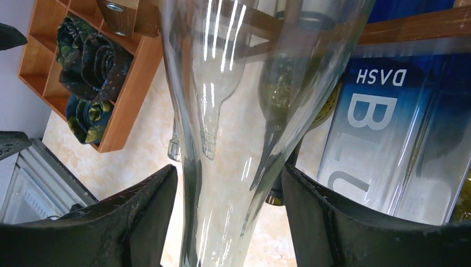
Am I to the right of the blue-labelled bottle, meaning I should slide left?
no
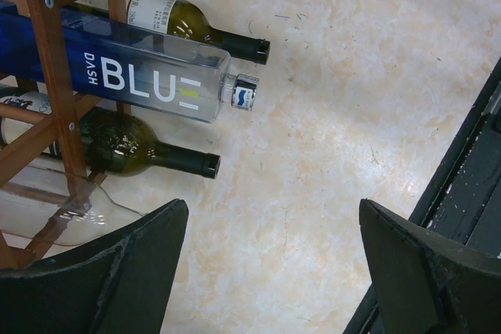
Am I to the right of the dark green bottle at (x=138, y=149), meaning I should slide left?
yes
